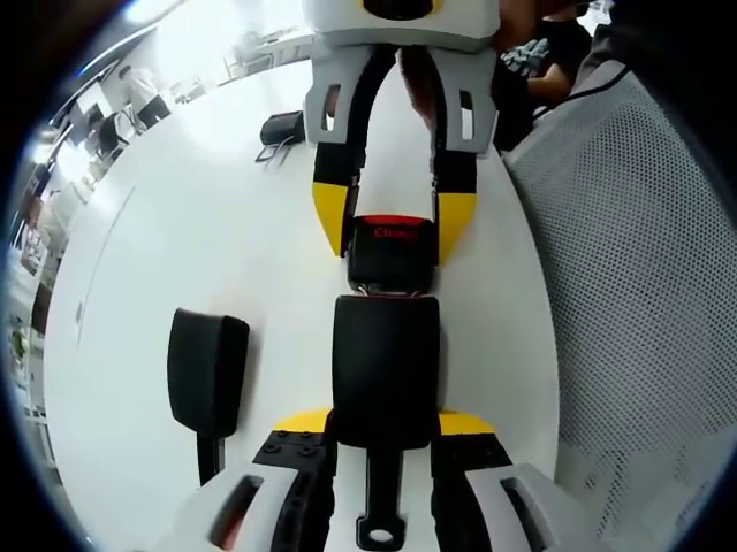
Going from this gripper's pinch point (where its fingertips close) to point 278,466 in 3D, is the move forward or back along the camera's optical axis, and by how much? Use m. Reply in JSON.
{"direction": "back", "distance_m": 0.061}

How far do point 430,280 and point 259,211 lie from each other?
0.145 m

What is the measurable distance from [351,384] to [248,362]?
0.255 feet

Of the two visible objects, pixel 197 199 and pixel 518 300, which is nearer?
pixel 518 300

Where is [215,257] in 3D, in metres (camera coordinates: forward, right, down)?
(0.161, -0.130, -0.028)

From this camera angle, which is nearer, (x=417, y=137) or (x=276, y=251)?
(x=276, y=251)

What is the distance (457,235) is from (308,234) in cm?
10.2

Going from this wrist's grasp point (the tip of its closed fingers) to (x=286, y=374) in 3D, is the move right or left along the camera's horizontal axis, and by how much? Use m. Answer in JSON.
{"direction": "left", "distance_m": 0.059}

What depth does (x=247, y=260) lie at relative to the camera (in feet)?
0.522

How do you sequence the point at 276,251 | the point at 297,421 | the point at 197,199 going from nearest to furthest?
the point at 297,421, the point at 276,251, the point at 197,199

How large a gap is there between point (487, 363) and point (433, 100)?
0.157 metres

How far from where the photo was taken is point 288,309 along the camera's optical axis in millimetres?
146

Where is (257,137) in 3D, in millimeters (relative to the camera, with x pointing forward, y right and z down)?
(219, -144, -183)

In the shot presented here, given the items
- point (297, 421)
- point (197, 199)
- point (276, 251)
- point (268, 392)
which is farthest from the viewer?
point (197, 199)

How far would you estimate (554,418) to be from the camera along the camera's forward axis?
117mm

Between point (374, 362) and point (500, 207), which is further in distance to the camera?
point (500, 207)

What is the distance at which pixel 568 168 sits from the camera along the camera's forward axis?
14.4 cm

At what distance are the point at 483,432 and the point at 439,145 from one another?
13.2 cm

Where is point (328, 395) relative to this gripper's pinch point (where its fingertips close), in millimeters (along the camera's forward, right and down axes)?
(13, -32, 0)

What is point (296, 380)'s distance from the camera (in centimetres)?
13.1

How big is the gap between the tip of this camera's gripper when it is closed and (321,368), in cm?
4.4

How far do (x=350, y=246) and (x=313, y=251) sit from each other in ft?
0.109

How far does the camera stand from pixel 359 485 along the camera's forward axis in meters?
0.108

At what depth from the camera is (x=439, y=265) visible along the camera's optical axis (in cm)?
15.6

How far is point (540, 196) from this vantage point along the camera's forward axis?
0.587ft

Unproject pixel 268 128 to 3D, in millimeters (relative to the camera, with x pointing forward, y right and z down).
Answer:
(194, -116, -172)

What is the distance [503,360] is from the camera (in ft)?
0.438
